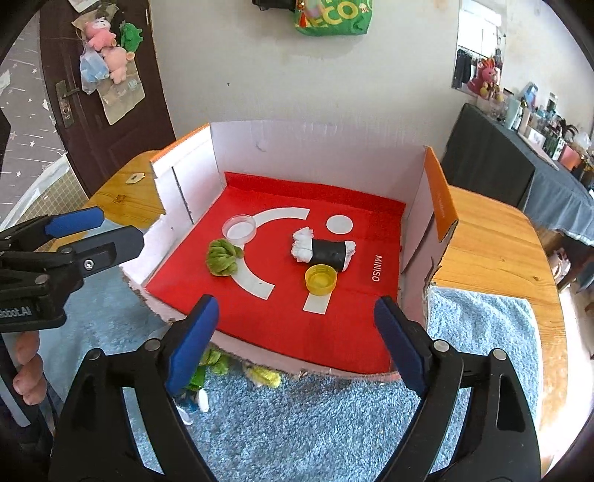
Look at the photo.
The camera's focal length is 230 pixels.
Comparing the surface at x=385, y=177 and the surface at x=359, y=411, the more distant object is the surface at x=385, y=177.
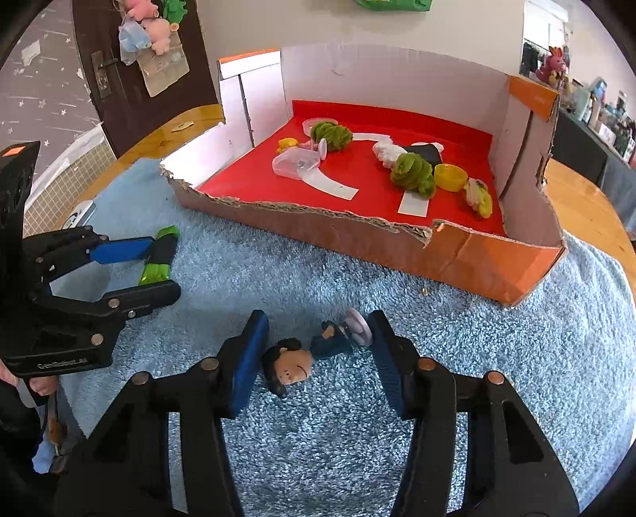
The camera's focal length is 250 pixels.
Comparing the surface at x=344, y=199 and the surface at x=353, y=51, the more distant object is the surface at x=353, y=51.
